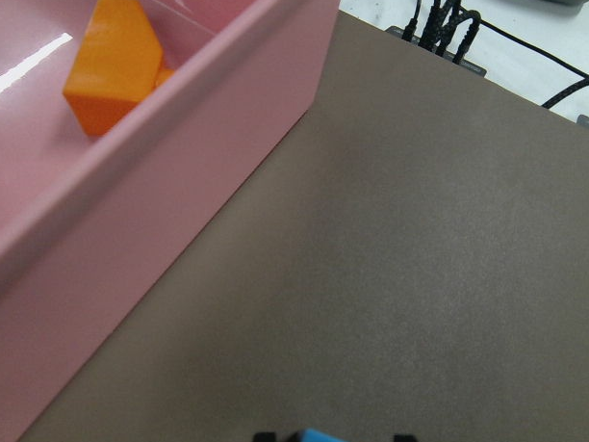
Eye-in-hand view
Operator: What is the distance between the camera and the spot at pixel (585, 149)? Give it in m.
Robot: About 0.238 metres.
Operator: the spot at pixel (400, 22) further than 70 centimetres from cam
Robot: no
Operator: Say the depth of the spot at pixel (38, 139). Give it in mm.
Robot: Around 219 millimetres.
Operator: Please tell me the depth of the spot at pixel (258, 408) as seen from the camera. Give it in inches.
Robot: About 6.9 inches.
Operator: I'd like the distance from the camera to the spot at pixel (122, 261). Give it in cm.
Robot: Estimated at 14.9 centimetres.
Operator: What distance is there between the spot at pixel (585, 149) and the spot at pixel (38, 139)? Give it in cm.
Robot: The distance is about 28.3 centimetres.
